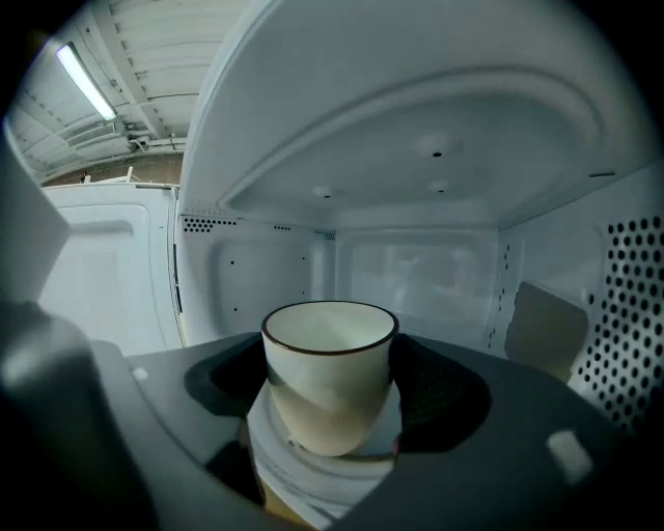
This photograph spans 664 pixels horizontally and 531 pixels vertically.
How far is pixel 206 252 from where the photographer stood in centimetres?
14.3

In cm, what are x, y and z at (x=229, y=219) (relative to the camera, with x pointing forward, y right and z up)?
(15.9, -11.9, 4.9)

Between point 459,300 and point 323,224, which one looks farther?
point 323,224

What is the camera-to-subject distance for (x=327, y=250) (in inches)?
12.38

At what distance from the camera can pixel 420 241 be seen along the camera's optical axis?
23.6cm

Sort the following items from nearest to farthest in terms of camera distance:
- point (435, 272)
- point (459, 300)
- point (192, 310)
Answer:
point (192, 310) < point (459, 300) < point (435, 272)

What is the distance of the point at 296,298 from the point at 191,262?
0.17m

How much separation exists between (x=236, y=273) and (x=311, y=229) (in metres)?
0.15

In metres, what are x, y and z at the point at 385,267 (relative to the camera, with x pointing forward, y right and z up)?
(0.277, 0.096, -0.009)

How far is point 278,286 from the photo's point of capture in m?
0.24

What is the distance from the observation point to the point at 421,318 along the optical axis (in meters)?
0.23

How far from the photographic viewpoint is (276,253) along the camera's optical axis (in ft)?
0.77

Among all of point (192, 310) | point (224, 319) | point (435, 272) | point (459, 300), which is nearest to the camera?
point (192, 310)

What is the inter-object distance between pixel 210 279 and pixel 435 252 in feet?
1.01

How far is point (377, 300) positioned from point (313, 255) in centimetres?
14.8

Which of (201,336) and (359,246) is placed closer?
(201,336)

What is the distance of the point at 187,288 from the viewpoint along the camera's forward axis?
0.13 meters

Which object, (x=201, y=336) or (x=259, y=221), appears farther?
(x=259, y=221)

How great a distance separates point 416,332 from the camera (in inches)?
9.09

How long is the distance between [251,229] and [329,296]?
0.20 metres

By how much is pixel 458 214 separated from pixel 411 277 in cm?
12.2

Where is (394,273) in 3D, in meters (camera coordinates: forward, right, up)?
(0.266, 0.109, -0.020)

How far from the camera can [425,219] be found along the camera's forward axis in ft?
0.69
